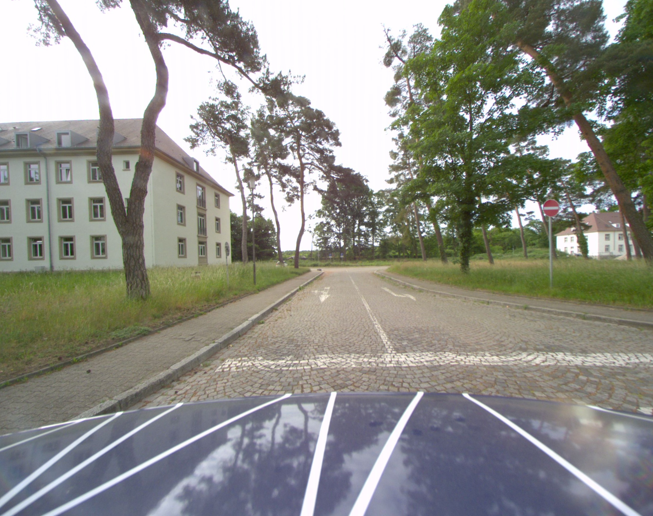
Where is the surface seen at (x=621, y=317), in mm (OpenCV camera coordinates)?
(7542, 1517, 6275)

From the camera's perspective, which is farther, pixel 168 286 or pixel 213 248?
pixel 213 248

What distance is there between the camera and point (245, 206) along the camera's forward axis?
66.4 feet

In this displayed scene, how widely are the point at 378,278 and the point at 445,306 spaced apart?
45.0 ft

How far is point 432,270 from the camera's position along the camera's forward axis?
1684 centimetres

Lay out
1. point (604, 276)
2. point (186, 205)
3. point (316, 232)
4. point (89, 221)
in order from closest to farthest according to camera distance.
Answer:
point (604, 276), point (89, 221), point (186, 205), point (316, 232)

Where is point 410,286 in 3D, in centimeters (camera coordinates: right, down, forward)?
(481, 163, 1446)

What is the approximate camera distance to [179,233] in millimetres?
27800

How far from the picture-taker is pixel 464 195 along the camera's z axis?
12.6 metres

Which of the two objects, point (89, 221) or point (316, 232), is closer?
point (89, 221)

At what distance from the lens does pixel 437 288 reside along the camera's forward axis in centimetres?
1308

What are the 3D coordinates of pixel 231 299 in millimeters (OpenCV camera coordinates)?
(-3484, 1543, 9522)

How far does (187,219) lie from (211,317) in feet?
84.7

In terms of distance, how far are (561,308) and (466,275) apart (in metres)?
5.24

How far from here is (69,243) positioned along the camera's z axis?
81.5 feet

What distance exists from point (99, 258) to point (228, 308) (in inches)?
935

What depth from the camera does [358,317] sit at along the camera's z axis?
23.6 ft

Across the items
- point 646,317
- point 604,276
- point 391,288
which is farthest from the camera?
point 391,288

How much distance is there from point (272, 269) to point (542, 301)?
14.6 metres

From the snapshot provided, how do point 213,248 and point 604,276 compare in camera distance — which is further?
point 213,248

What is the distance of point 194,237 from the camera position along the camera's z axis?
30.7m

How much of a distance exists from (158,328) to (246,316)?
217 cm

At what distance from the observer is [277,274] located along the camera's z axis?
18762 mm
